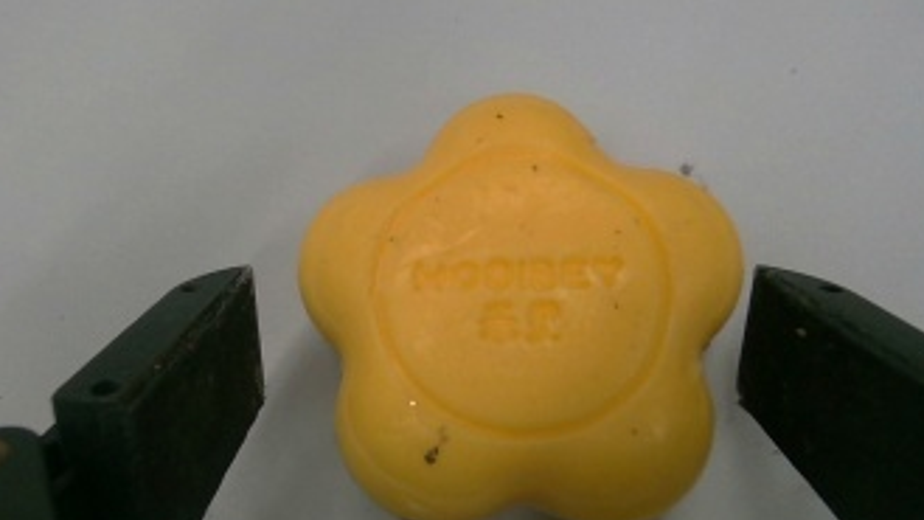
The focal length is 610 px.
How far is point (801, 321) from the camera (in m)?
0.078
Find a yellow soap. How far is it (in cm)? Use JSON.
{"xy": [520, 271], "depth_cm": 8.2}
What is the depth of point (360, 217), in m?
0.088
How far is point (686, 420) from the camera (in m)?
0.077
